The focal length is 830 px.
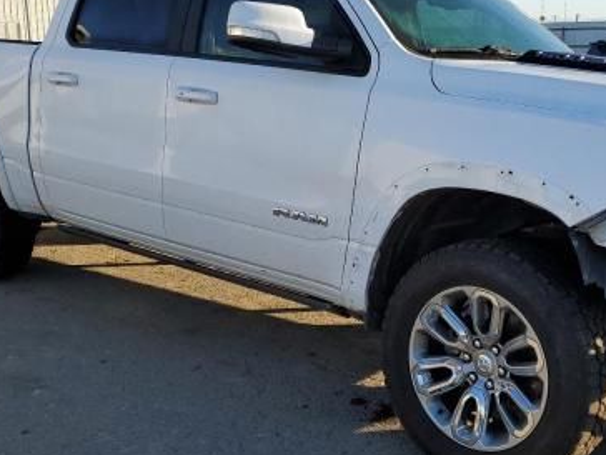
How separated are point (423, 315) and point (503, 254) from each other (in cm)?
42

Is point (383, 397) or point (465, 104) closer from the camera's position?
point (465, 104)

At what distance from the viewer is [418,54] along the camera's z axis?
3.35 meters

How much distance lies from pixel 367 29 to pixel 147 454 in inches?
76.9

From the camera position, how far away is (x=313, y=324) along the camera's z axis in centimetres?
504

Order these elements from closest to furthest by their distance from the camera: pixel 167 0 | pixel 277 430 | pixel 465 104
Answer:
pixel 465 104 → pixel 277 430 → pixel 167 0

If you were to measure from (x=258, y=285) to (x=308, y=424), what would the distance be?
70 centimetres

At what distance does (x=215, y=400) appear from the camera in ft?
12.8

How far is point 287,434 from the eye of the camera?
3568mm

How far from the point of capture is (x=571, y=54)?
3.80m

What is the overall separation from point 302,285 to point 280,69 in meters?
0.97

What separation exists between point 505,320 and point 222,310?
255 centimetres

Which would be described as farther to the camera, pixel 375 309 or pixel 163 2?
pixel 163 2

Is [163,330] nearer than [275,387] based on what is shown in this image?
No

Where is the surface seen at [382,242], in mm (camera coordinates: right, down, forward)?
(322, 61, 3332)

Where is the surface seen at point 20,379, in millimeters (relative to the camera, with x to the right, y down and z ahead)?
(-1366, 738, 4164)

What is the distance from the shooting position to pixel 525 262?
2.92 metres

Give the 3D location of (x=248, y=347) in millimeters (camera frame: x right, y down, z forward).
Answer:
(-296, 665, 4626)

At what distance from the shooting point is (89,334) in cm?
482

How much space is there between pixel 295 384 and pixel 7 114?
99.6 inches

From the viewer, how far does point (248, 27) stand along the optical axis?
10.9ft

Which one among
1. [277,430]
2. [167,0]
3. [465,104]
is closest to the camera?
[465,104]

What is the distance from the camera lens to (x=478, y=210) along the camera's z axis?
3379mm
